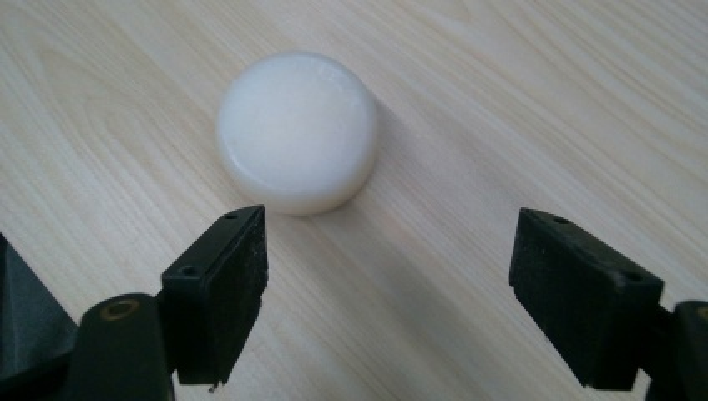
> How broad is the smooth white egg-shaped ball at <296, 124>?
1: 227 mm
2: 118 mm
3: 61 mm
3
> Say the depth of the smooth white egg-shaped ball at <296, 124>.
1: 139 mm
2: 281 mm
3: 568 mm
1
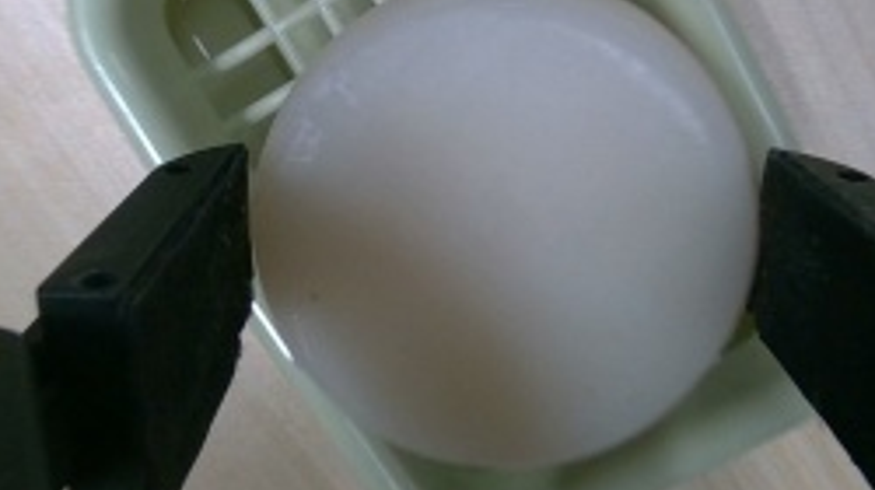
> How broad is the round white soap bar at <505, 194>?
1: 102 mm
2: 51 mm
2
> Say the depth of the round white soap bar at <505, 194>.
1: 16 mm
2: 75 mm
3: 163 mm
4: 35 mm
2
